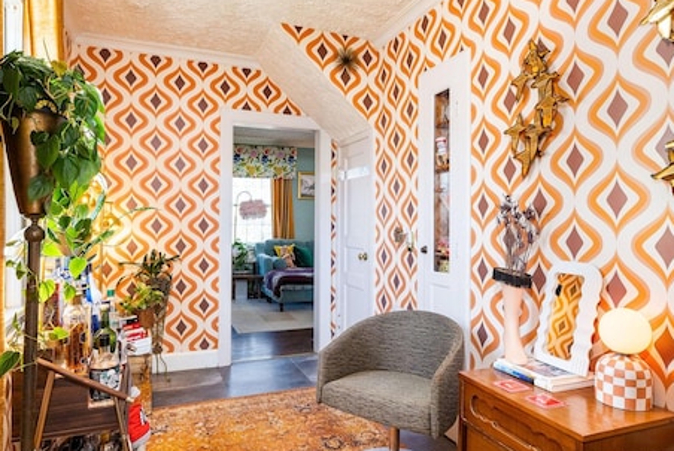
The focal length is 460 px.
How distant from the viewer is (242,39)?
12.4ft

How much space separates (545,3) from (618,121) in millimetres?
741

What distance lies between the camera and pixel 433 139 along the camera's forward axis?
3.02m

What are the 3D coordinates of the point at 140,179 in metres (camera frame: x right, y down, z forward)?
(-1.69, -0.39, 3.98)

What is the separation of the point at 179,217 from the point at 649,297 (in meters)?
3.54

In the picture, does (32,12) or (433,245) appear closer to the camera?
(32,12)

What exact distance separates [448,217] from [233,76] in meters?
2.52

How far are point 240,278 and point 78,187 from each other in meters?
6.56

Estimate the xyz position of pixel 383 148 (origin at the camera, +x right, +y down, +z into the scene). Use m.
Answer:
(0.38, -0.61, 3.66)

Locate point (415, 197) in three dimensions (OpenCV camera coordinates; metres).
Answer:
(0.55, -0.19, 3.21)

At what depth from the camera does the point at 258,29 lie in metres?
3.58

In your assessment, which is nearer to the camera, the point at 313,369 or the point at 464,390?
the point at 464,390

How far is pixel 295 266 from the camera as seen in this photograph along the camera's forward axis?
7.94 meters

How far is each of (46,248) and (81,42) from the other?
2936 mm

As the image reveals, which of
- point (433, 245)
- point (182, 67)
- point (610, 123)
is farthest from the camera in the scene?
point (182, 67)

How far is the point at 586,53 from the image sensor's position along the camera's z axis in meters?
1.94

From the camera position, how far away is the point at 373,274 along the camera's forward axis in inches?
150

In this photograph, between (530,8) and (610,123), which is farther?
(530,8)

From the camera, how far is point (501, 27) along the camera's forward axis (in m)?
2.44

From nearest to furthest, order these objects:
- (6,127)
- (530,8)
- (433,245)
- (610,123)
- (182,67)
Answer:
(6,127), (610,123), (530,8), (433,245), (182,67)

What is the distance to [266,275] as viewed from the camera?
7.54m

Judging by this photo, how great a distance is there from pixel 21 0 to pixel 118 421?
1.95 meters

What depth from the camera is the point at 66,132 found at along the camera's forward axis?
1217 mm
